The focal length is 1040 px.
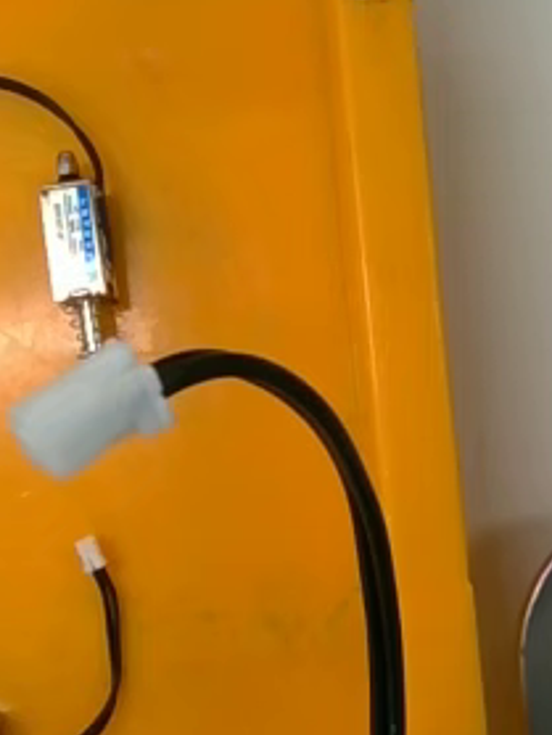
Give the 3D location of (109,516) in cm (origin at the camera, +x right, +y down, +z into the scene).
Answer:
(-4.3, 3.9, 27.9)

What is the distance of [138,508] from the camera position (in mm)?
278

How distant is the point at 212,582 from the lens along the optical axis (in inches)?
10.82

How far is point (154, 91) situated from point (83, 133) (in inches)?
0.88

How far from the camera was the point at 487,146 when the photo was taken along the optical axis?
27.8 cm

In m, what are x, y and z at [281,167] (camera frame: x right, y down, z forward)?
(0.002, -0.053, 0.281)

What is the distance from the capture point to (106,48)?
288 mm

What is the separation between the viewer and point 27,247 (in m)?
0.286

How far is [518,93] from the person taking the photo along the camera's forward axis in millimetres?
279

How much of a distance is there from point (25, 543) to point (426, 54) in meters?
0.169

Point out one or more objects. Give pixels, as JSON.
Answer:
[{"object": "black lead", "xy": [379, 564]}]

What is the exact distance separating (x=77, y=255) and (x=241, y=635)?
106mm

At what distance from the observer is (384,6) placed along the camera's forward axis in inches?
8.41

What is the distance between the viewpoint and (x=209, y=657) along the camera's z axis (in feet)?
0.897

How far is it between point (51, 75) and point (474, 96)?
0.374ft

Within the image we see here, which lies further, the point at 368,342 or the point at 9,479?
the point at 9,479

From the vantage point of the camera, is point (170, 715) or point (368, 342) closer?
point (368, 342)
